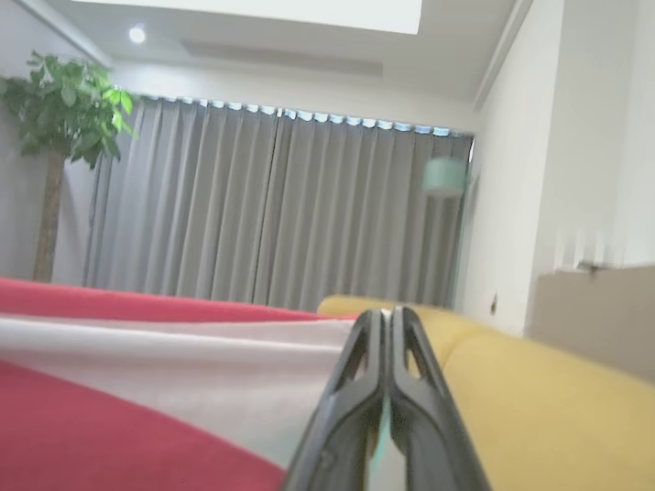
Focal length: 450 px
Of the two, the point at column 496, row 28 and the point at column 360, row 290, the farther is the point at column 360, row 290.
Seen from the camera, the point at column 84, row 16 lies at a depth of 343 cm.
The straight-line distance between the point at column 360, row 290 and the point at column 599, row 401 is 301 cm.
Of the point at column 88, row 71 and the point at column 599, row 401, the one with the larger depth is the point at column 88, row 71.
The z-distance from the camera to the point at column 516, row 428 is 59 cm.
